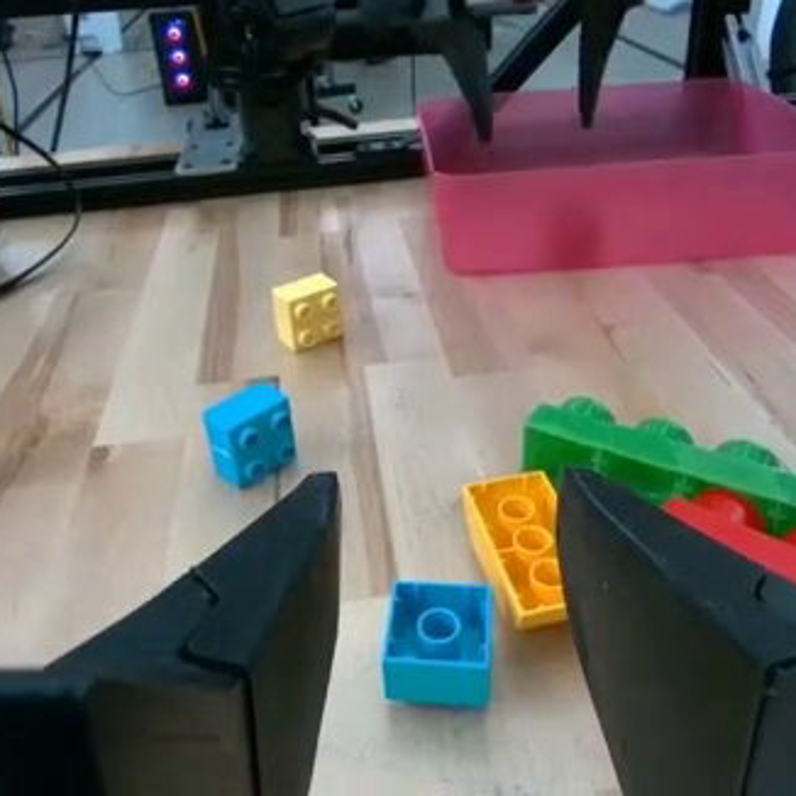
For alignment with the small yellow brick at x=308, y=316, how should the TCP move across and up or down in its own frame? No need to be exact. left 5 centimeters and down 6 centimeters
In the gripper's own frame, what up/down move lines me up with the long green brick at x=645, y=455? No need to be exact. down 7 centimeters
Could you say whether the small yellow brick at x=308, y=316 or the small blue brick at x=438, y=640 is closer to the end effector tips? the small blue brick
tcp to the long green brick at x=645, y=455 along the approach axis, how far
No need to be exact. 16 centimeters
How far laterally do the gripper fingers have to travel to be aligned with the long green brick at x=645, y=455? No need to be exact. right 8 centimeters
